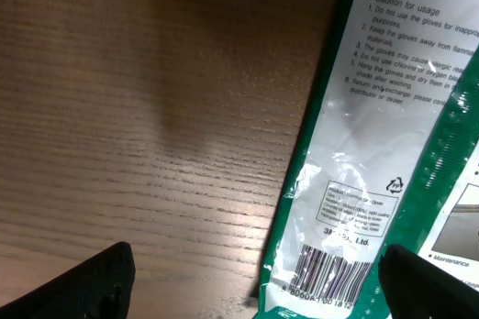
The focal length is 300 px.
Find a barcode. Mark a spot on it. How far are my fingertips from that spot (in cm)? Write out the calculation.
Where the fingertips would meet: at (252, 259), depth ≈ 9.5 cm
Barcode: at (329, 278), depth ≈ 15.2 cm
Ahead = object depth − fingertip depth = 15.2 − 9.5 = 5.7 cm
Right of the fingertips ≈ 3.9 cm
Down from the fingertips ≈ 2.9 cm
Distance = √(ahead² + right² + down²) = √(5.7² + 3.9² + 2.9²) = 7.5 cm
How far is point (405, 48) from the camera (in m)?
0.12
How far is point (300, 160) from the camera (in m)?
0.14
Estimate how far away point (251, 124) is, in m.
0.14
